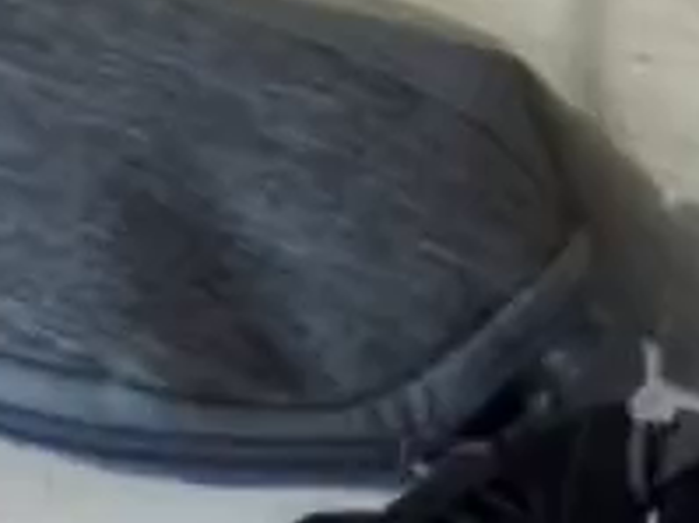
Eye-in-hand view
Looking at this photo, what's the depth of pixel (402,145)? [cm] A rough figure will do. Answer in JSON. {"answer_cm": 22}
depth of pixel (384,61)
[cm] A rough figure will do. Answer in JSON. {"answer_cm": 23}
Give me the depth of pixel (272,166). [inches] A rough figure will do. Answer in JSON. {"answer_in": 9}
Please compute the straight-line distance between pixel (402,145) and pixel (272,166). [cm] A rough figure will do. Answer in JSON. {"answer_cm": 2}
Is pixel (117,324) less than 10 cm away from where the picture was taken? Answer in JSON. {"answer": false}
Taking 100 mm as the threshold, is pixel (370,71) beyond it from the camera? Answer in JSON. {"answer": true}
